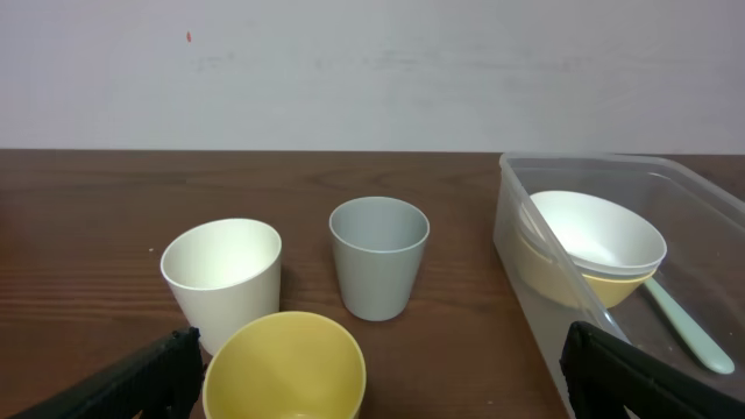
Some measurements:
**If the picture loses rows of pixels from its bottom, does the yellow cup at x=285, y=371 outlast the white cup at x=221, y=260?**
No.

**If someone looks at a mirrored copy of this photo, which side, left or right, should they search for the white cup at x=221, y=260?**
Right.

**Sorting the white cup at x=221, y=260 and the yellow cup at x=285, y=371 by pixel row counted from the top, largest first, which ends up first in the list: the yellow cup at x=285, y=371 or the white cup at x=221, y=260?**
The yellow cup.

